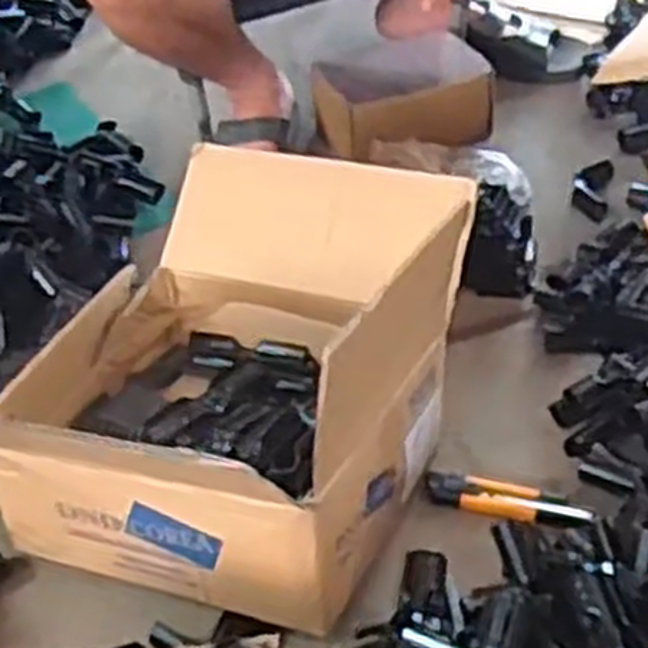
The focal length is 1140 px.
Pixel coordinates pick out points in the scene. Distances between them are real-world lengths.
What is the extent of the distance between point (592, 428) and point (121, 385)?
46.0 cm

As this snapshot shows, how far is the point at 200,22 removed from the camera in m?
1.268

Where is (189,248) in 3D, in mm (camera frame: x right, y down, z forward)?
(-139, -78, 1177)

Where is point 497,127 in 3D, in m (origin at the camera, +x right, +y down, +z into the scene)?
(0.231, -0.262, 1.526)

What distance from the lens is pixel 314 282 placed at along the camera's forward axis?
3.921ft

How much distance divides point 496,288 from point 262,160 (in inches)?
11.59

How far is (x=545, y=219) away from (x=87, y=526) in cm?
68.1

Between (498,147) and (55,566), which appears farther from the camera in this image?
(498,147)

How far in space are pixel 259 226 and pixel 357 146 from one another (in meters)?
0.266

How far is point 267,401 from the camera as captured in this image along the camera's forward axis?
3.494 feet

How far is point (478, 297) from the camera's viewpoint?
1.248m

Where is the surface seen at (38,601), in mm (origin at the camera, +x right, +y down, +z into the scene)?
(-255, 247, 1017)

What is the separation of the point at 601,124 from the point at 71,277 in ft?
2.392

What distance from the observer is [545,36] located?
1624 mm

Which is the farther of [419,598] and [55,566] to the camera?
[55,566]

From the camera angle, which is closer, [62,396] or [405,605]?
[405,605]

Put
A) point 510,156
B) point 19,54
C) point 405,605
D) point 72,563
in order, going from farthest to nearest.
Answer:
1. point 19,54
2. point 510,156
3. point 72,563
4. point 405,605

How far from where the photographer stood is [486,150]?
1.470 m

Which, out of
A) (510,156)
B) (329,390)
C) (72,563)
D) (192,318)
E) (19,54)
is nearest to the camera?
(329,390)

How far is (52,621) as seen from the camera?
1010 mm

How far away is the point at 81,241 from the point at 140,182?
0.468 ft

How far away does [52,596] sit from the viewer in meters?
1.020

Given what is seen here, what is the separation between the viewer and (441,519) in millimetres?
1052
